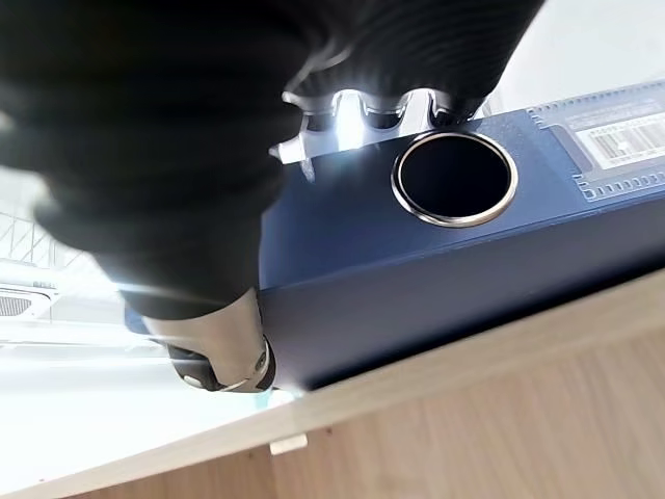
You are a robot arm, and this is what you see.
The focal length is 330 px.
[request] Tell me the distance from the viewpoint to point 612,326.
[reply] approx. 6.7 in
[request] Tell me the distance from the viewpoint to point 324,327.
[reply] approx. 5.8 in
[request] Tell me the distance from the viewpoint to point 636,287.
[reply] approx. 6.6 in
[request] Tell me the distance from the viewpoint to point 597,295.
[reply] approx. 7.1 in
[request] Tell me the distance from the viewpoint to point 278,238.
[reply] approx. 4.7 in
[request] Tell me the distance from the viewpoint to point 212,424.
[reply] approx. 7.3 in
